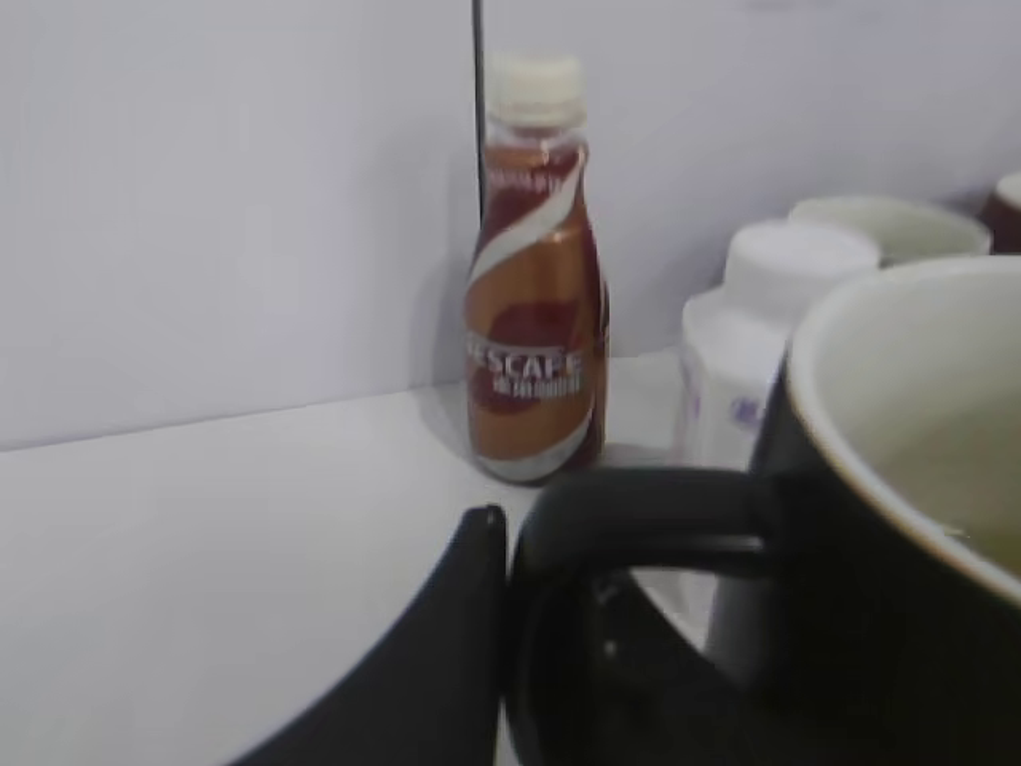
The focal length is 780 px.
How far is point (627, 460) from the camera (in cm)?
32.8
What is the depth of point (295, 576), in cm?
27.1
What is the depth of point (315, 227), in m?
0.328
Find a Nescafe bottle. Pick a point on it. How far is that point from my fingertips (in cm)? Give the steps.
Where the fingertips would meet: pixel (528, 588), depth ≈ 12.0 cm
Nescafe bottle: pixel (536, 305), depth ≈ 27.7 cm
Forward = object depth - fingertip depth = 27.7 - 12.0 = 15.7 cm
Right of the fingertips ≈ 0.7 cm
Down from the fingertips ≈ -5.3 cm
Straight-line distance = sqrt(forward^2 + right^2 + down^2) = sqrt(15.7^2 + 0.7^2 + (-5.3)^2) = 16.6 cm
